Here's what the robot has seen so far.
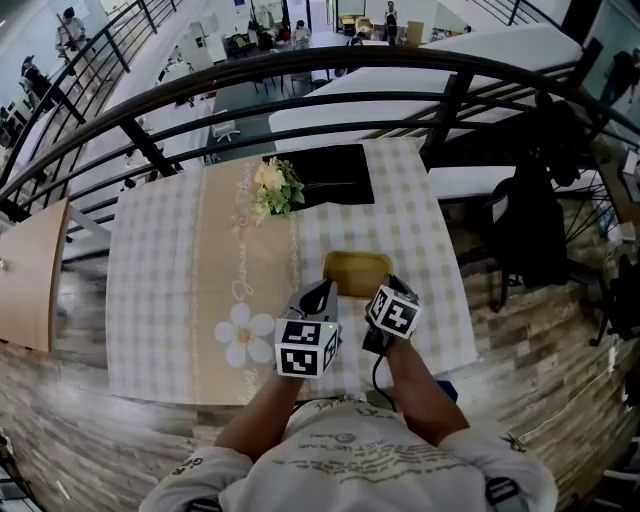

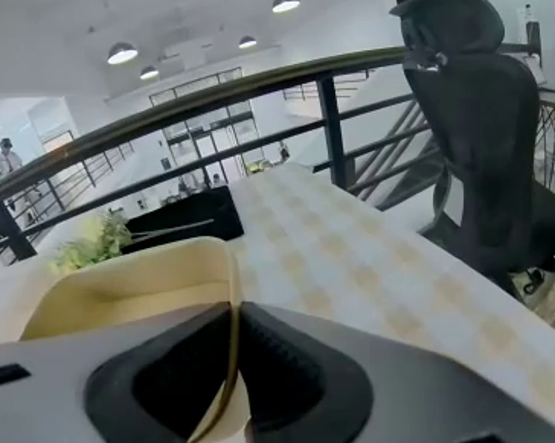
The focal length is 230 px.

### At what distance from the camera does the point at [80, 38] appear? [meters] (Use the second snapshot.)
2.73m

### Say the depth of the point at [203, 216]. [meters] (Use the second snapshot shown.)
0.48m

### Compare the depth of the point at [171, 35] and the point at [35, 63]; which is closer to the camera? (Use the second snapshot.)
the point at [35, 63]

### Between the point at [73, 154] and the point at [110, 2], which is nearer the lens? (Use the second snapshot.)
the point at [73, 154]

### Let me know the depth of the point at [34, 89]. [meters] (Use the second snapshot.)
2.18m

